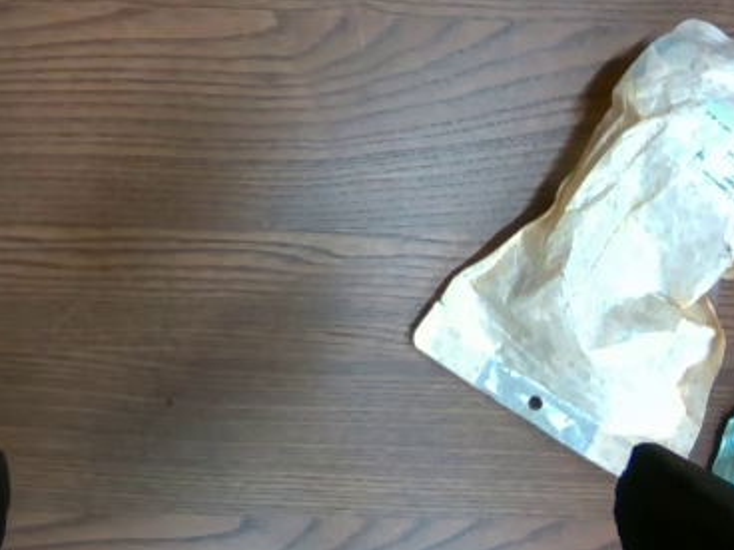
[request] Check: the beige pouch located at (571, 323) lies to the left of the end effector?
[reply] No.
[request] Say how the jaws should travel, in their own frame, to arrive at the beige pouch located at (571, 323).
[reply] Right by 0.136 m, down by 0.111 m, forward by 0.209 m.
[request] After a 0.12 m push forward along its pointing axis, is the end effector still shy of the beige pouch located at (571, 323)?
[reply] Yes.
